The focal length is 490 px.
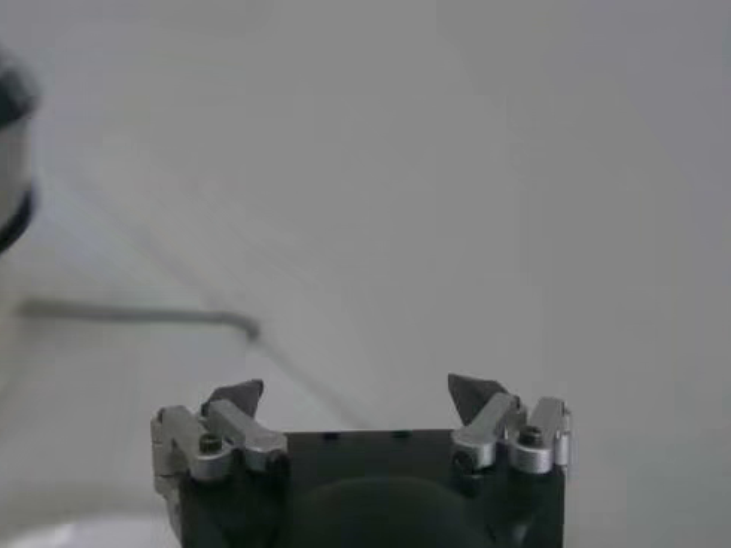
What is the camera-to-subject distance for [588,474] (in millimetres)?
403

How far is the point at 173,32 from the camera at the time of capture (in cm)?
48.1

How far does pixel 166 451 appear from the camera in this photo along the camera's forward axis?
0.155 m

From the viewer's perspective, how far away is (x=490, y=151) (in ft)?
1.230

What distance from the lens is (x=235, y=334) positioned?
0.526 metres

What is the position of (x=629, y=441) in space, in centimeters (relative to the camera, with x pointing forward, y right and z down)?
(38.4, 20.4, 13.0)

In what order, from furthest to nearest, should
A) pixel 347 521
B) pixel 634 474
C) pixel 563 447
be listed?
pixel 634 474
pixel 563 447
pixel 347 521

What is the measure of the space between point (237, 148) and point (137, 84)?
0.508 feet

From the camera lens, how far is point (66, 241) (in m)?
0.555

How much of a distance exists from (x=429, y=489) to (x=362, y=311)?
0.327m

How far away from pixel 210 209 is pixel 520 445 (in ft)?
1.428

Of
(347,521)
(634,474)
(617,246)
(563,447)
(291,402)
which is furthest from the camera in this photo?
(291,402)

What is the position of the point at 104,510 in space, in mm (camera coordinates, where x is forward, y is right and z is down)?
(323, -179, 161)

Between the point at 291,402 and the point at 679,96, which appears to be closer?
the point at 679,96

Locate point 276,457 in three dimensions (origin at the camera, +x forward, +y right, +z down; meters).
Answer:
(0.139, -0.026, 0.053)

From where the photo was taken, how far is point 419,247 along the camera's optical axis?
419 millimetres

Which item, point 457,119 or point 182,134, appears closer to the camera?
point 457,119

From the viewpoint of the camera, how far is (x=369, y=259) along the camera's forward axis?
44.2 centimetres

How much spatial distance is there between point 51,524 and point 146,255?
34.5 centimetres

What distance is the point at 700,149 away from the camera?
0.321 m

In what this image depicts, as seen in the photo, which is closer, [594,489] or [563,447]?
[563,447]

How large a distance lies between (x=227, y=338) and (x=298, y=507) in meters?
0.411

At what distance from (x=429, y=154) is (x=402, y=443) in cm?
28.3
